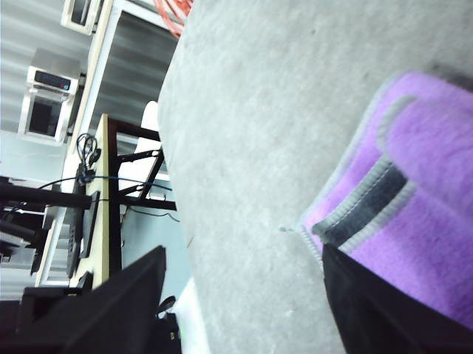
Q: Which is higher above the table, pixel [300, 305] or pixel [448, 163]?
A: It's pixel [448, 163].
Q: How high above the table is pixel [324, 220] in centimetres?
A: Its height is 1.6 cm.
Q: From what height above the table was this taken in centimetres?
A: The camera is at 14.9 cm.
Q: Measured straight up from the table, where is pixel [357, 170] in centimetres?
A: It's 1.6 cm up.
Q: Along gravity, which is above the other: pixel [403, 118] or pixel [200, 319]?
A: Pixel [403, 118] is higher.
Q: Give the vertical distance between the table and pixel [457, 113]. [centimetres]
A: It's 2.2 cm up.
